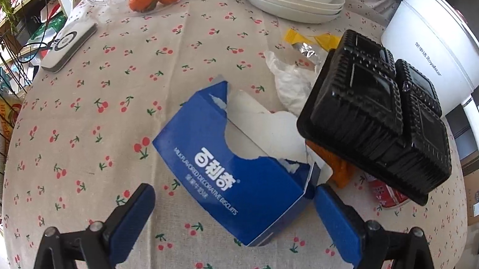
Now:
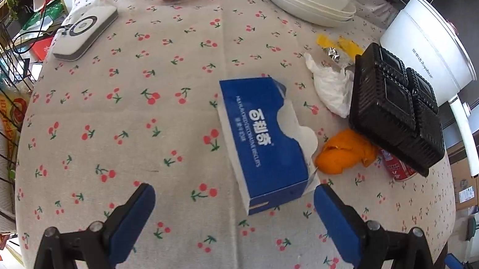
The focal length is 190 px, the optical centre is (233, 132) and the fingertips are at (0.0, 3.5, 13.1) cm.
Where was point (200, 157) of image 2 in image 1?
[128, 164]
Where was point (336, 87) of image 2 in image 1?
[295, 87]
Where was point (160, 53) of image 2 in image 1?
[119, 64]
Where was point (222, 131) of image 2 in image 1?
[152, 139]
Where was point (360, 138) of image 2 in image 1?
[327, 152]
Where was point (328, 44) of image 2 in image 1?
[299, 39]
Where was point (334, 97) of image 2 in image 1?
[293, 99]
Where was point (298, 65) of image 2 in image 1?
[260, 66]
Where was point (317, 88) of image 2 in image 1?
[277, 90]
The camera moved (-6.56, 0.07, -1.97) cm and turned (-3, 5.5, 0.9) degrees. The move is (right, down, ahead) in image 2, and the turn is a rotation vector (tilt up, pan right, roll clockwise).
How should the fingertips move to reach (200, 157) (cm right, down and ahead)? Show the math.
Same point in image 1: (128, 164)
Lens distortion: too large to triangulate
Estimated depth: about 13.8 cm
Right of the camera = (x - centre x) * depth / focal length = (200 - 233) * 13.8 / 190 = -2.4 cm
Down from the camera = (y - centre y) * depth / focal length = (157 - 132) * 13.8 / 190 = 1.8 cm
Offset = (right, down, depth) - fingertips = (-2.4, 1.8, 13.8) - (0.0, 3.5, 13.1) = (-2.4, -1.7, 0.7) cm
Is that point where the fingertips would close? maybe
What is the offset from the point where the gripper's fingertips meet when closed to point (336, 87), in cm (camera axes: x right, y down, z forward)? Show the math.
Same point in image 1: (295, 87)
Lens distortion: too large to triangulate
Estimated depth: about 16.5 cm
Right of the camera: about 10.2 cm
Down from the camera: about -4.4 cm
Offset = (right, down, depth) - fingertips = (10.2, -4.4, 16.5) - (0.0, 3.5, 13.1) = (10.2, -7.9, 3.4) cm
Is that point where the fingertips would close? no
